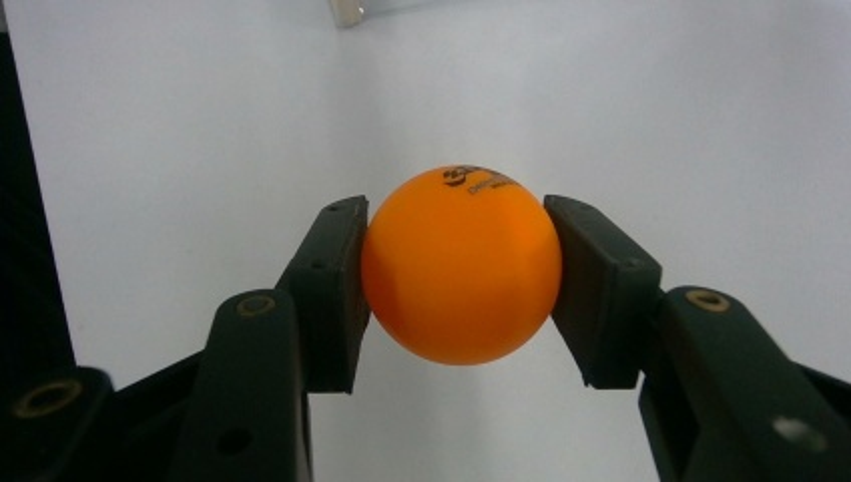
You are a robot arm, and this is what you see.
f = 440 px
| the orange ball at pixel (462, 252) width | 4.1 cm. |
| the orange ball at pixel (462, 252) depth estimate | 8.5 cm. |
